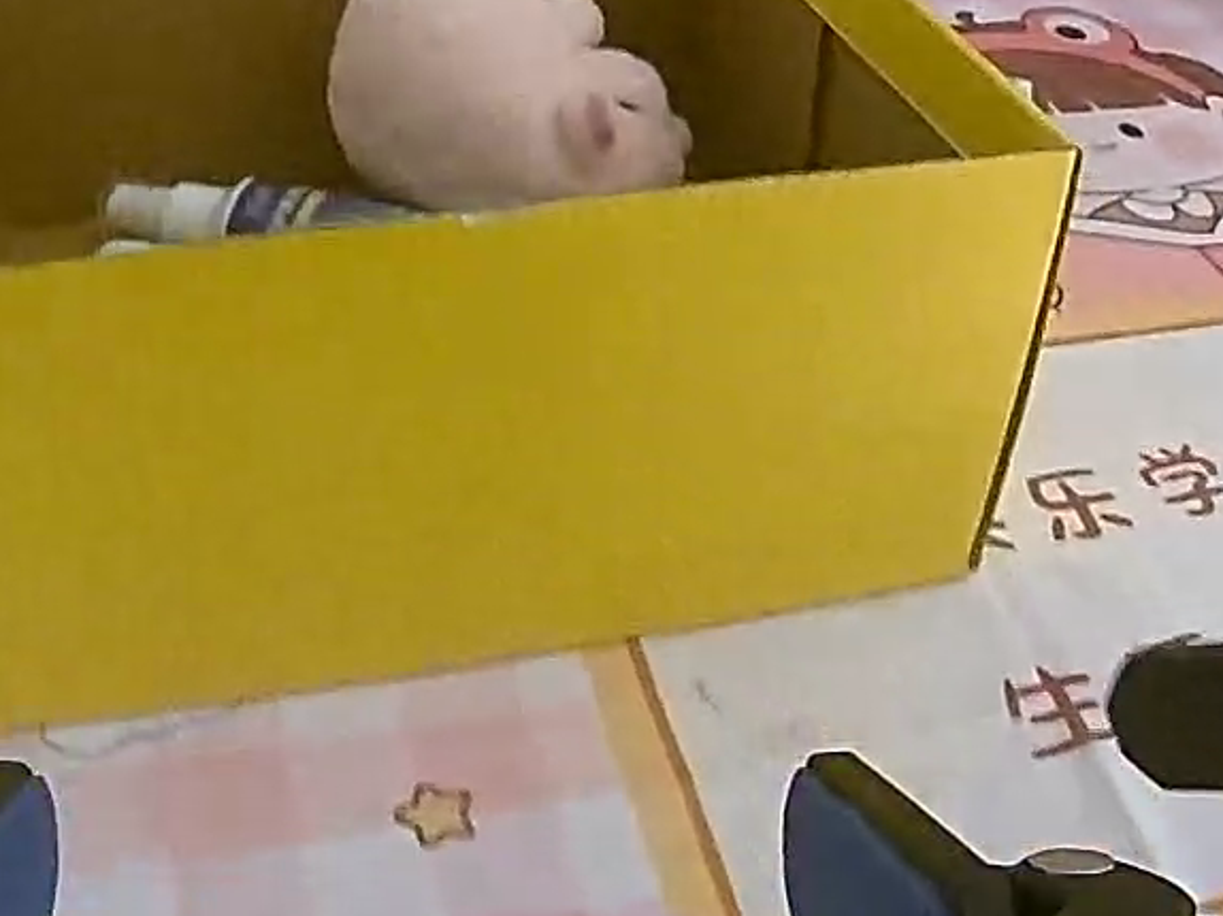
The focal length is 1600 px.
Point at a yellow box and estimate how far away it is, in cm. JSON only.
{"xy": [416, 446], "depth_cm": 30.9}
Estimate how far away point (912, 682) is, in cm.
34.6
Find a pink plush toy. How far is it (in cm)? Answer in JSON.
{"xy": [476, 90], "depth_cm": 41.9}
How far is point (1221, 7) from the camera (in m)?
0.656
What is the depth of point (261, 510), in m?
0.311
